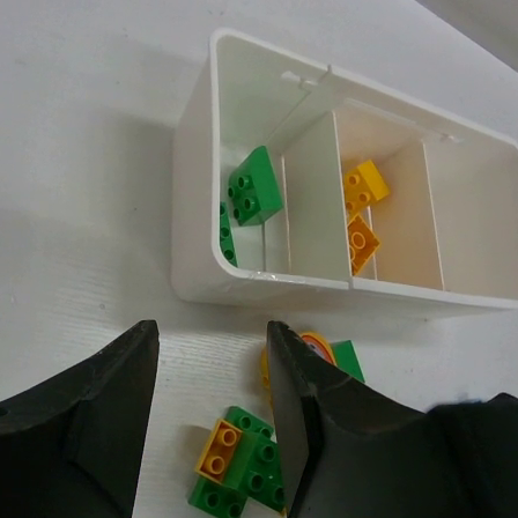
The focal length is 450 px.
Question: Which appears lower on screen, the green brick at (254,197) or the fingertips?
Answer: the fingertips

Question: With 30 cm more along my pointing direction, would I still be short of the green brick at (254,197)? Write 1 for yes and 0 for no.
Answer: 0

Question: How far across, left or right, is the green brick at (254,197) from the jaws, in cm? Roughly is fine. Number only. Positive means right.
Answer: 2

